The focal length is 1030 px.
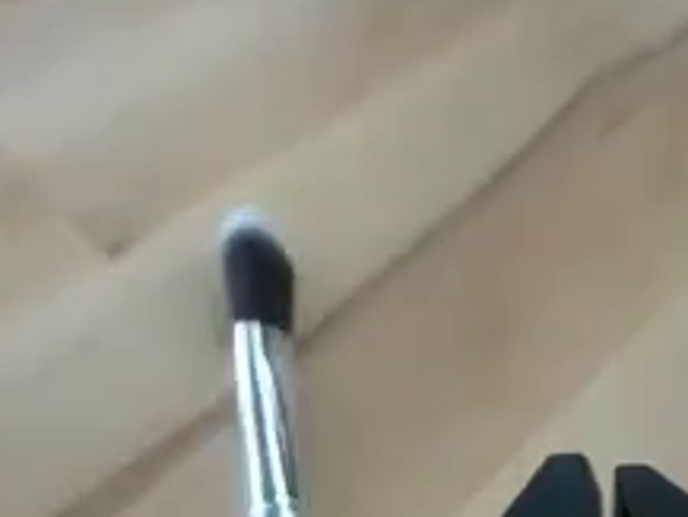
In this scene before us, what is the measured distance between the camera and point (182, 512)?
0.197 meters

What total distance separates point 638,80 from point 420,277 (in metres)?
0.090

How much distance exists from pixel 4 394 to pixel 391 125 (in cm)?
10.5

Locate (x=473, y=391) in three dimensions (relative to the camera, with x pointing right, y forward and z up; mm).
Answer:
(28, 217, -28)

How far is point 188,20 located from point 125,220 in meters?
0.058

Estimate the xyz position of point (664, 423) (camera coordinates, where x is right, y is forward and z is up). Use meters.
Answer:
(0.071, 0.218, -0.036)

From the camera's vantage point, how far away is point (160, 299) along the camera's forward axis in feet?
0.719

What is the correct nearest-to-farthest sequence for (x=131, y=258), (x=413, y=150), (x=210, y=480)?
(x=210, y=480) → (x=131, y=258) → (x=413, y=150)

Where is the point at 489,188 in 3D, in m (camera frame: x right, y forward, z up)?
(0.035, 0.245, 0.017)

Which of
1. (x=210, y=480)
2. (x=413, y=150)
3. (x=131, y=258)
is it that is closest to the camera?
(x=210, y=480)

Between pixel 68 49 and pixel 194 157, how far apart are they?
3.9 cm

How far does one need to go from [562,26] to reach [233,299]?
0.122 m

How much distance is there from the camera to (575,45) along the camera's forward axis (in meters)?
0.272

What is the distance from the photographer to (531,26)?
0.898 feet

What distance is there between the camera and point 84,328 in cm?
21.4

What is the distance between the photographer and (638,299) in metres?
0.234

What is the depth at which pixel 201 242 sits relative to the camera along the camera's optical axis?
0.744 ft

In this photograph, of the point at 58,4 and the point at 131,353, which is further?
the point at 58,4

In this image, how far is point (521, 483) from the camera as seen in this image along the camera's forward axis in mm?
208

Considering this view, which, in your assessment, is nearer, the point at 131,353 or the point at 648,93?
the point at 131,353

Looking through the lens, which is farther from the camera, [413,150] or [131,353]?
[413,150]

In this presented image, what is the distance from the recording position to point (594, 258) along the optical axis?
0.783 feet

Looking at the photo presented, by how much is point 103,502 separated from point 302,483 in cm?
3.6
